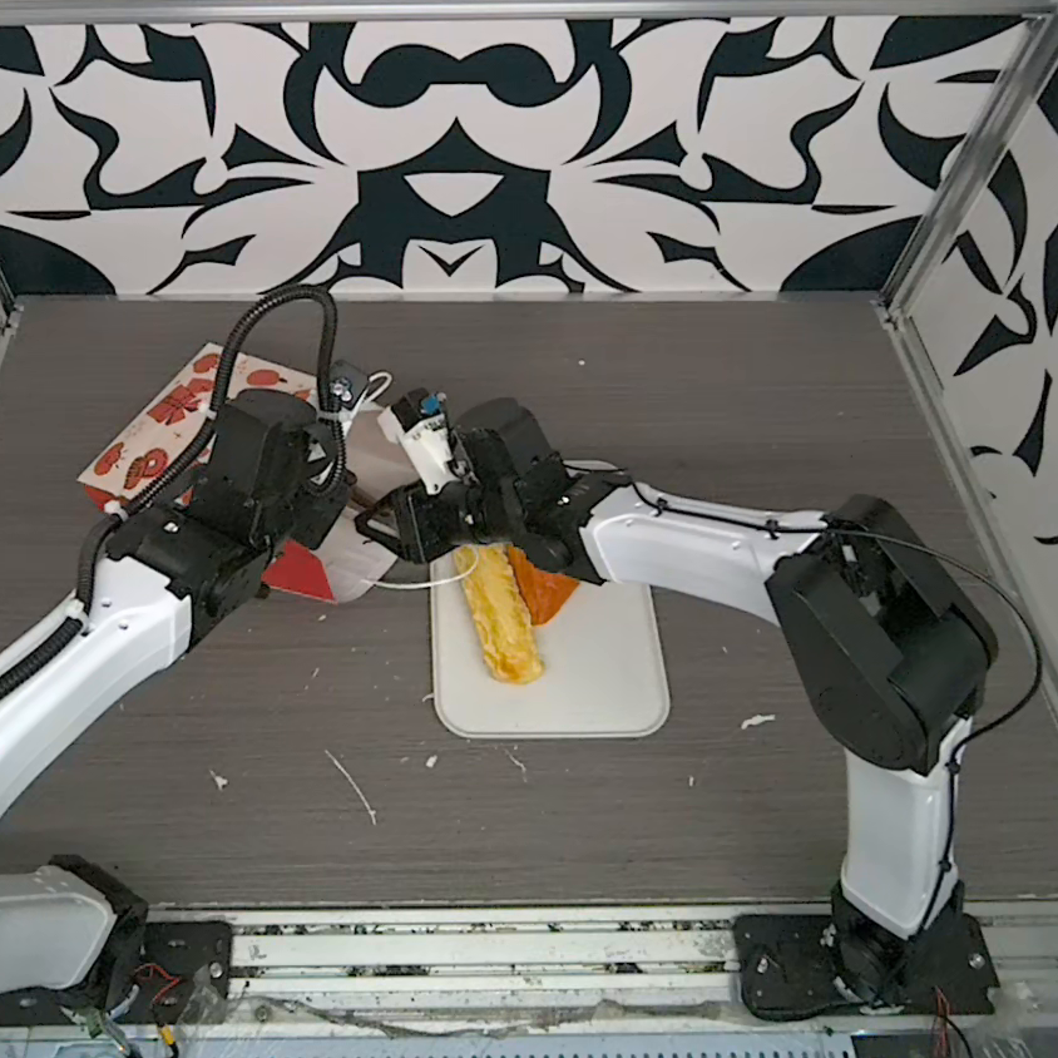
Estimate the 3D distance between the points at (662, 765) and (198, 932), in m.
0.421
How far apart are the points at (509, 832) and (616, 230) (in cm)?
72.2
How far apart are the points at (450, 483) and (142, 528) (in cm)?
32.7
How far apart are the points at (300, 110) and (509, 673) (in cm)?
65.1
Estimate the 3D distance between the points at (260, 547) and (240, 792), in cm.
34.5
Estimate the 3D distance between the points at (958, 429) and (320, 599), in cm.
81.5
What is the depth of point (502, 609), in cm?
91.7
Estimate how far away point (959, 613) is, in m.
0.536
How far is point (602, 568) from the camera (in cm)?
69.1
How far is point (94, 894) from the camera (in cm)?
64.3
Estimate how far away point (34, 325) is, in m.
1.219
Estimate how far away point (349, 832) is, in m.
0.827
